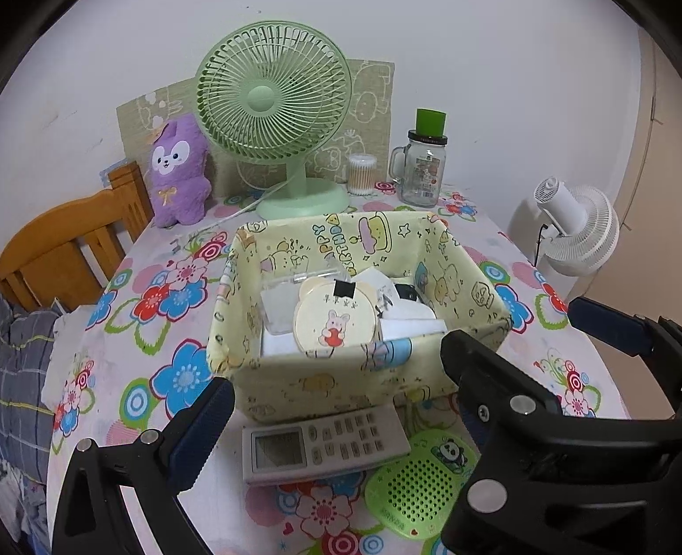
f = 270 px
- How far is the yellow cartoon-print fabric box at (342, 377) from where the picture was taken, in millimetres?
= 143
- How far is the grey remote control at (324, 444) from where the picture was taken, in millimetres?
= 161
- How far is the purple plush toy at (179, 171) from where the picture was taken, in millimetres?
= 403
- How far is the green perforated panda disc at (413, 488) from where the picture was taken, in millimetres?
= 146
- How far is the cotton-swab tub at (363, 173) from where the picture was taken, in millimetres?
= 496
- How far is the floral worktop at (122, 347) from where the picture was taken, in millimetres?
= 243
